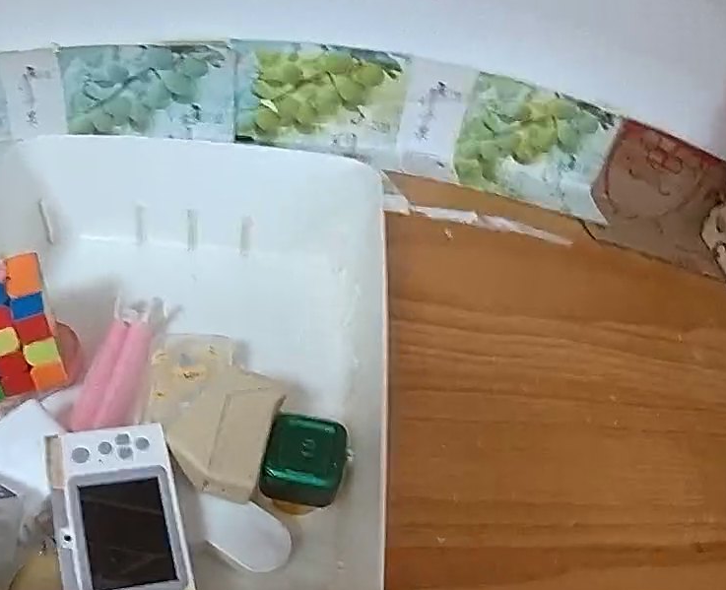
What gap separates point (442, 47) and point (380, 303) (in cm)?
31.7

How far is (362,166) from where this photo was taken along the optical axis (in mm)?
384

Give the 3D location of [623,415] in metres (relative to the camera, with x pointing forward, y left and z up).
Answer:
(0.406, -0.191, -0.074)

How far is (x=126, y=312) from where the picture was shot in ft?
1.124

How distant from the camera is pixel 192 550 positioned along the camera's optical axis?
0.851ft

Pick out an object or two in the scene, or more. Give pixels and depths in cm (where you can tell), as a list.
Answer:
- colour cube [1, 323]: 25.8 cm
- white bin [363, 422]
- tan box [231, 422]: 27.0 cm
- wooden table [604, 482]: 35.9 cm
- green cube [306, 461]: 27.2 cm

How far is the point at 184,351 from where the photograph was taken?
32.2 cm

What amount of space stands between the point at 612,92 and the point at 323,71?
0.907 feet

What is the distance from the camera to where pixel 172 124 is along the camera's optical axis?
53.7cm

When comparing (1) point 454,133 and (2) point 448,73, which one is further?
(1) point 454,133

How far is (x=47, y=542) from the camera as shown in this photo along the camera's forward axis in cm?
24.3

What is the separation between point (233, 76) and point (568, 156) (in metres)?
0.331

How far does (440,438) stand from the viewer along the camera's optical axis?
1.158 feet

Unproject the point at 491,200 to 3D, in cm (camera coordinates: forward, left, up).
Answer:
(56.2, -12.2, 9.2)

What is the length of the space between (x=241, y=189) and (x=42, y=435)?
8.30 inches

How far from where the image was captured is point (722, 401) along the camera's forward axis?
0.451 m

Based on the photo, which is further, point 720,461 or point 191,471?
point 720,461

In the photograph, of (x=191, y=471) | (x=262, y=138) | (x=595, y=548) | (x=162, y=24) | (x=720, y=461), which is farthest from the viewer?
(x=262, y=138)
